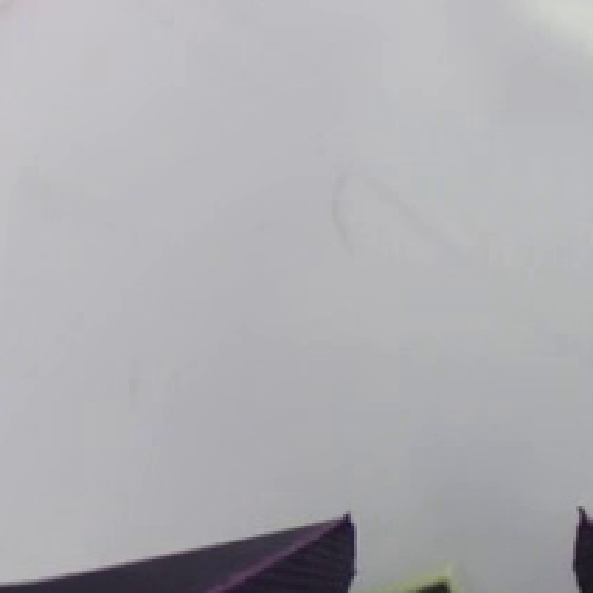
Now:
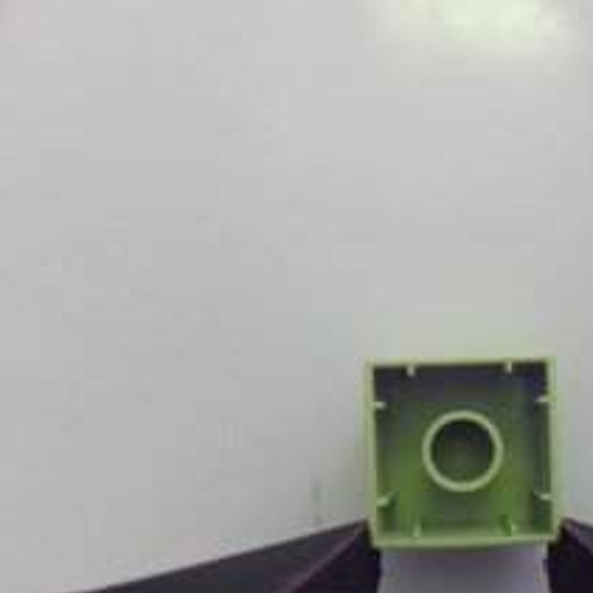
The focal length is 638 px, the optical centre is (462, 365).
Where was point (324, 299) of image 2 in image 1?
[394, 58]
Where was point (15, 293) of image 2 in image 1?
[150, 27]
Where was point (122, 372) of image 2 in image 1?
[217, 84]
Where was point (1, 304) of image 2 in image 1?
[135, 33]
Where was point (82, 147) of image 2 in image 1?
out of view
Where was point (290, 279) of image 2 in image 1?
[372, 42]
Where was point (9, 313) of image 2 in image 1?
[140, 39]
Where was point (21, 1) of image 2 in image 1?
out of view
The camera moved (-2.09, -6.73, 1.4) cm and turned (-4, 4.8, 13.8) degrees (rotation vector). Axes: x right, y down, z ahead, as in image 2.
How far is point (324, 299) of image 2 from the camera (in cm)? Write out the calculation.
Same point in image 1: (394, 58)
Lens distortion: too large to triangulate
Estimated depth ≈ 12.7 cm
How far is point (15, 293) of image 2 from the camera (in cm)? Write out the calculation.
Same point in image 1: (150, 27)
Lens distortion: too large to triangulate
Estimated depth ≈ 12.4 cm
